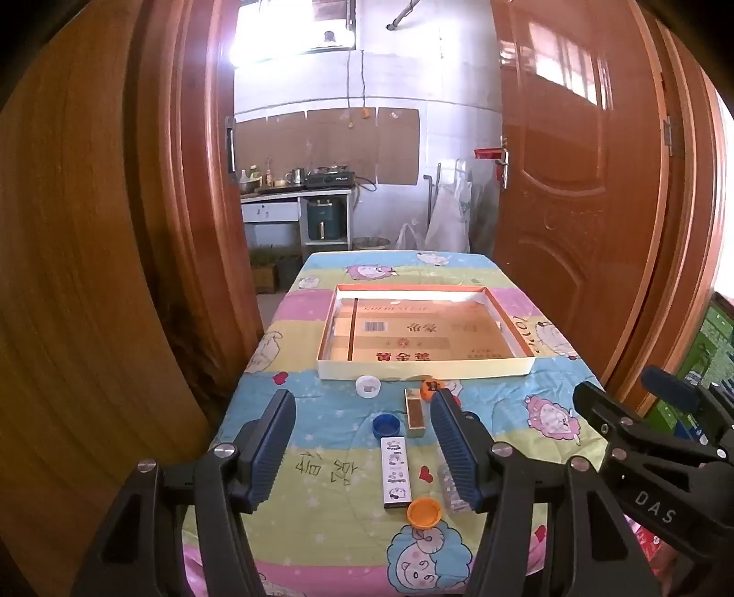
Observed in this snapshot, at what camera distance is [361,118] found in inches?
70.74

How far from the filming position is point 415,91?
1653 millimetres

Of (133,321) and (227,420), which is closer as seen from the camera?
(133,321)

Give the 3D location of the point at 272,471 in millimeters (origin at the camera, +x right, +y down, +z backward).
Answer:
(-31, 50, -81)

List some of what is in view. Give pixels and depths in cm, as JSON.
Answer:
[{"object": "blue cap", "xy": [386, 426], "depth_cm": 29.4}, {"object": "white cap", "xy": [368, 386], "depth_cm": 34.1}, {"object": "white patterned lighter", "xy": [396, 473], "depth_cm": 23.7}, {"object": "orange cap", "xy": [425, 513], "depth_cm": 20.2}, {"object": "cartoon-print cloth", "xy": [551, 413], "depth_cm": 28.8}, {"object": "gold box", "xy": [415, 412], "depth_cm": 29.5}]

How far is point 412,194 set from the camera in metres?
2.08

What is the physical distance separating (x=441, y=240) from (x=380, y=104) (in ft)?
4.13

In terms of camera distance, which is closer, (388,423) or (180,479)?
(180,479)

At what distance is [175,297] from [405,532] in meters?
0.34

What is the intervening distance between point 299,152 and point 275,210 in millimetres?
673

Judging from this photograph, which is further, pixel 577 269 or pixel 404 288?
pixel 577 269

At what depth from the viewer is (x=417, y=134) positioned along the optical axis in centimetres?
185.5

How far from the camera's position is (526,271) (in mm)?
944

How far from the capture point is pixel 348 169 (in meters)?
1.71

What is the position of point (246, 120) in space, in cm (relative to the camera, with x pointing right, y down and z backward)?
(-98.9, -168.6, -176.2)

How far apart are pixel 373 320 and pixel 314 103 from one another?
2.17 meters

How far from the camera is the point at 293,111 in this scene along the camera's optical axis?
1751 millimetres

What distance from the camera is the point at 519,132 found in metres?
0.80
